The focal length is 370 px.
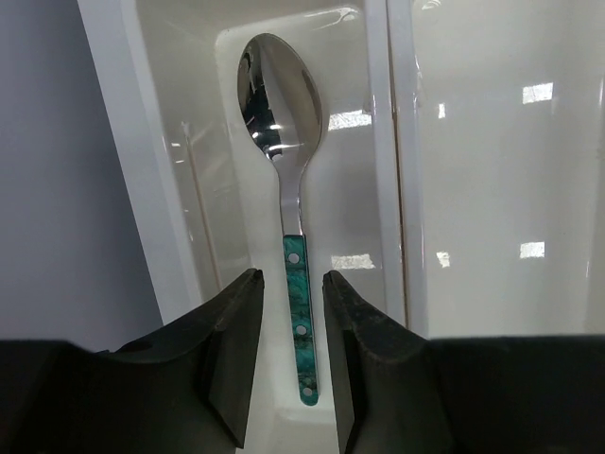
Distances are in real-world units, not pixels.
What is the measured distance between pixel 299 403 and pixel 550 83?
22.9cm

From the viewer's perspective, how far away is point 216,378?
72 mm

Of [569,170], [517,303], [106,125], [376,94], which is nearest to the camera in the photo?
[376,94]

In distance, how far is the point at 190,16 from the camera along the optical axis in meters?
0.162

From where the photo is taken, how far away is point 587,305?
0.182 metres

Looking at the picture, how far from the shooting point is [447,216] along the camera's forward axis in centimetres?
19.0

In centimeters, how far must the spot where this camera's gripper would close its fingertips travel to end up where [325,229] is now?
6.3

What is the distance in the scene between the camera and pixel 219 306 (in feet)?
0.327

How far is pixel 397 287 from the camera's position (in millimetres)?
146

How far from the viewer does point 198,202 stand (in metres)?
0.175

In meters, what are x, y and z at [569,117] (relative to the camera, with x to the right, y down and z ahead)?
(0.119, -0.052, 0.165)

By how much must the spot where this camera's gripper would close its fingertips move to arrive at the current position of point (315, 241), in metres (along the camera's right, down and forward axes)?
(0.012, -0.011, 0.061)

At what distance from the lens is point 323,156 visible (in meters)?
0.196

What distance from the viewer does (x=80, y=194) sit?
0.763ft

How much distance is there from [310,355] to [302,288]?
4.5 centimetres

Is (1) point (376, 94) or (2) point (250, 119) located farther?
(2) point (250, 119)

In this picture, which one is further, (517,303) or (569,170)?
(517,303)

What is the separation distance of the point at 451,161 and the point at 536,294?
83mm

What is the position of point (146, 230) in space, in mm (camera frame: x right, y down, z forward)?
(-103, -1, 240)

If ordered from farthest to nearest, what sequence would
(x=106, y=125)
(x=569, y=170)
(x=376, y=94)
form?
(x=106, y=125), (x=569, y=170), (x=376, y=94)

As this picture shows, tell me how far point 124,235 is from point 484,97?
0.230 m

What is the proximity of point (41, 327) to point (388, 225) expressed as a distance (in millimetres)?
203

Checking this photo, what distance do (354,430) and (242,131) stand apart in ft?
0.554

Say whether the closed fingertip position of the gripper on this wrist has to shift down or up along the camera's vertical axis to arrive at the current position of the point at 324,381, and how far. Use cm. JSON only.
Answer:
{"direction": "down", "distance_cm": 7.9}

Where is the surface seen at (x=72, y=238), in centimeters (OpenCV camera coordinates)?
(-14.5, 0.4, 22.8)

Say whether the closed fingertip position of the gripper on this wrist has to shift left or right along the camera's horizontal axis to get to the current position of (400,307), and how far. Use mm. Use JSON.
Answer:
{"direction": "right", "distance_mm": 44}
